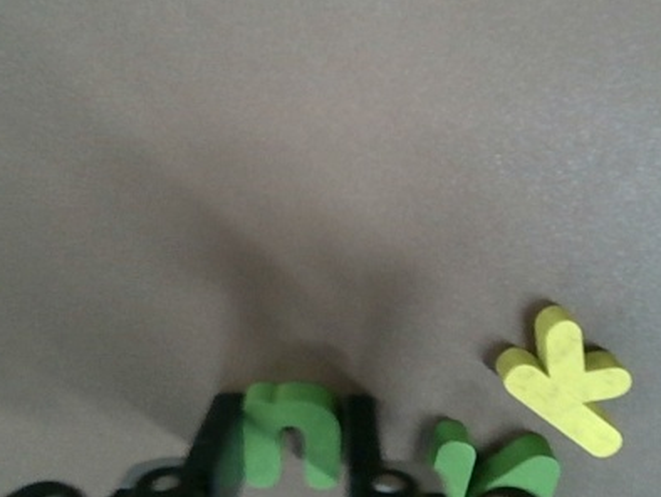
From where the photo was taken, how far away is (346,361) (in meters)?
0.154

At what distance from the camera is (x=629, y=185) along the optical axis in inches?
5.47

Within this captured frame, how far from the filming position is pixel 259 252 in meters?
0.146

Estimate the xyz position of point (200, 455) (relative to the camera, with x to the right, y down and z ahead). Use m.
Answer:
(-0.026, 0.042, 0.133)

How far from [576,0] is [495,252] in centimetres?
5.5

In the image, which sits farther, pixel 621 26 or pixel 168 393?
pixel 168 393

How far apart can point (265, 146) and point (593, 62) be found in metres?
0.070

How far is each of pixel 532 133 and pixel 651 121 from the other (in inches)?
0.98

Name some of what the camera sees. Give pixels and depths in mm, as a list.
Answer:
- small green foam letter [289, 432]: 161 mm

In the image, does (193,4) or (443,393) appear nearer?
(193,4)

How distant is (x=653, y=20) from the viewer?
5.02 inches

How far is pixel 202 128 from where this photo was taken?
0.450 ft

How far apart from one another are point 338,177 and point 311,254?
0.73 inches

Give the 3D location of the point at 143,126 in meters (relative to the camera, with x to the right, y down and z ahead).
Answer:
(-0.040, -0.026, 0.137)

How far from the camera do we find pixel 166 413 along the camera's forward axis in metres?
0.160

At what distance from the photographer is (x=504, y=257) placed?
14.5 cm

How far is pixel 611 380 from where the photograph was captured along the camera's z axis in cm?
14.4

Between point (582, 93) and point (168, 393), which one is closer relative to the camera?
point (582, 93)
